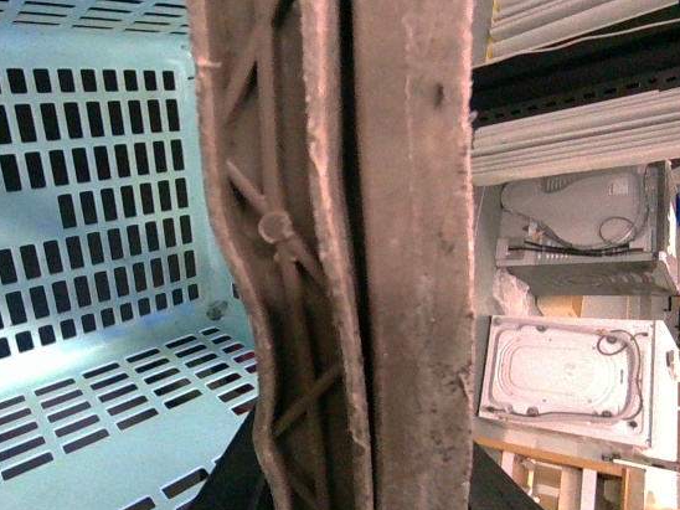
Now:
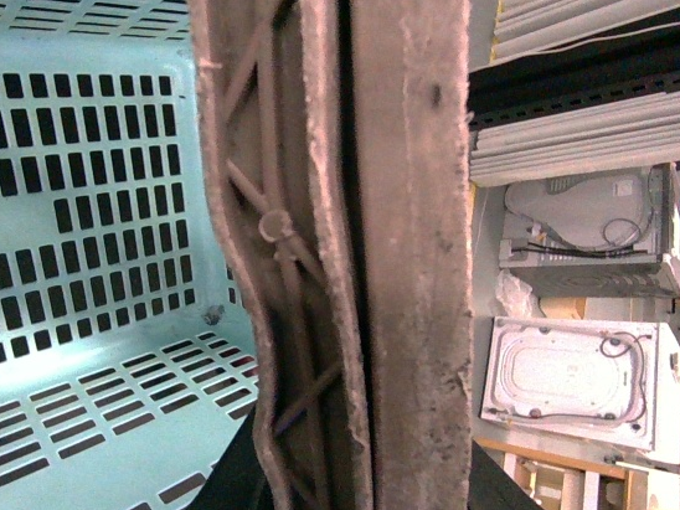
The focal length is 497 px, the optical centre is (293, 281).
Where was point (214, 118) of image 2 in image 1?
moved
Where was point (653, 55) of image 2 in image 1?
[645, 53]
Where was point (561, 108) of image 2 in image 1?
[555, 107]
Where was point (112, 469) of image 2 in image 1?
[110, 465]
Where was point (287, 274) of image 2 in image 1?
moved
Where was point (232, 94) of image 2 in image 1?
moved
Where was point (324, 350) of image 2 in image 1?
moved
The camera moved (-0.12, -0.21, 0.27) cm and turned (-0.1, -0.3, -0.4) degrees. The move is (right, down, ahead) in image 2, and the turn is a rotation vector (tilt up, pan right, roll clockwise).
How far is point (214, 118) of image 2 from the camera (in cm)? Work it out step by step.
Match in image 1: it moved, so can't triangulate
Estimated depth ≈ 7.0 cm
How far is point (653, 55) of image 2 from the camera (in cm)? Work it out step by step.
Match in image 1: (645, 53)
Lens distortion: small
With the camera's turn undone = (645, 53) rotated by (0.1, 0.3, 0.4) degrees = (651, 54)
Shift in x = 651 - 653 = -2 px, too small to triangulate
Estimated depth ≈ 59.7 cm
